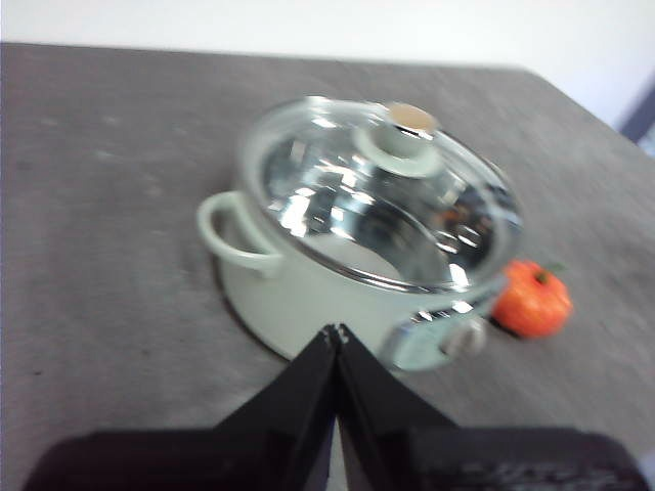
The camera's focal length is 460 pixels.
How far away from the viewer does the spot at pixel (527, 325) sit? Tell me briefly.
The camera sees the spot at pixel (527, 325) at a depth of 46.7 cm.

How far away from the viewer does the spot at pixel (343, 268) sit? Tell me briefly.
The camera sees the spot at pixel (343, 268) at a depth of 29.8 cm.

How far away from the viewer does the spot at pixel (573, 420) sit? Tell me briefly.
The camera sees the spot at pixel (573, 420) at a depth of 43.1 cm.

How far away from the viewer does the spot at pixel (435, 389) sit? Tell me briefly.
The camera sees the spot at pixel (435, 389) at a depth of 41.6 cm.

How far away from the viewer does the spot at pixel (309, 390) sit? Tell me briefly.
The camera sees the spot at pixel (309, 390) at a depth of 9.3 cm.

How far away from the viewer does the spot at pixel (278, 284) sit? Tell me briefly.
The camera sees the spot at pixel (278, 284) at a depth of 32.7 cm.

